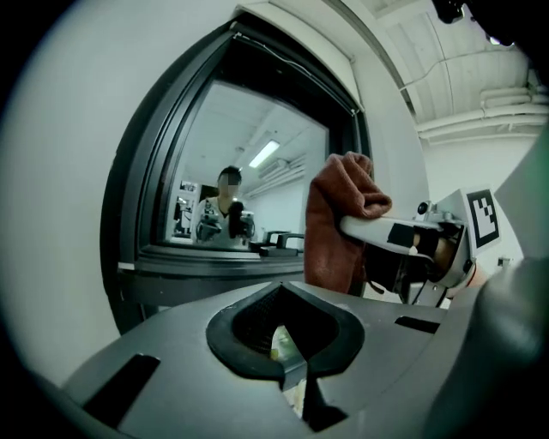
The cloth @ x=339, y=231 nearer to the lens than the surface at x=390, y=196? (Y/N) Y
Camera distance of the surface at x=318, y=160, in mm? I'd say 730 millimeters.
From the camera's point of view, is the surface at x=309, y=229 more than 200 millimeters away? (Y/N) N
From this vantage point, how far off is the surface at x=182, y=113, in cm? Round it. I'd estimate 23 centimeters.
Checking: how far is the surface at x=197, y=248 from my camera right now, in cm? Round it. 31 centimeters, roughly.
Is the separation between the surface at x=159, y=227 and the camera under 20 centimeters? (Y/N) N
